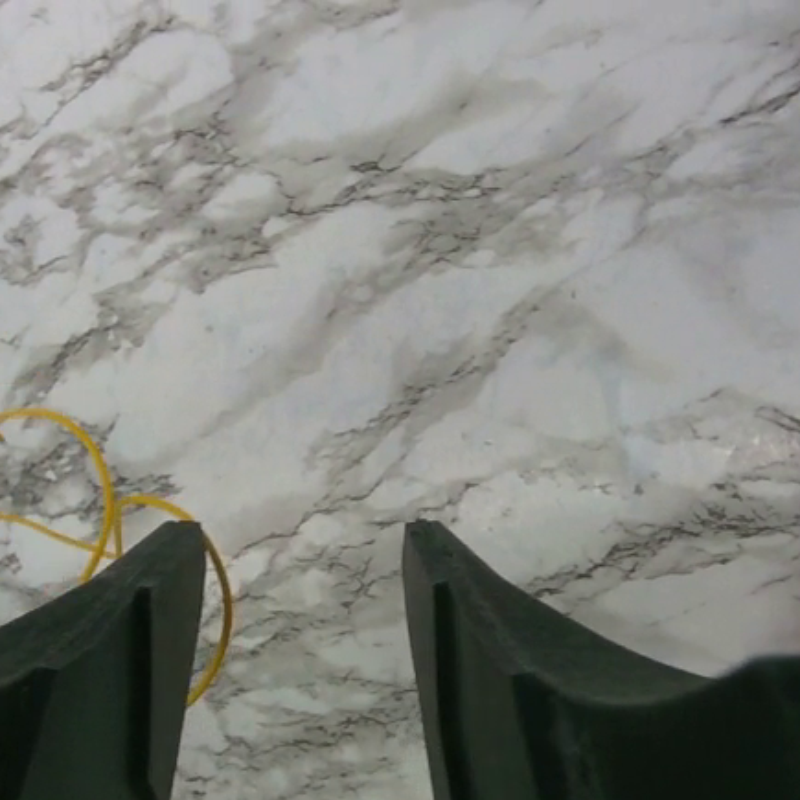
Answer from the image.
how far do I still have to push forward to be even with the marble
Use meters. Answer: 0.158
If the gripper were to line up with the marble, would it shift left or right? Answer: right
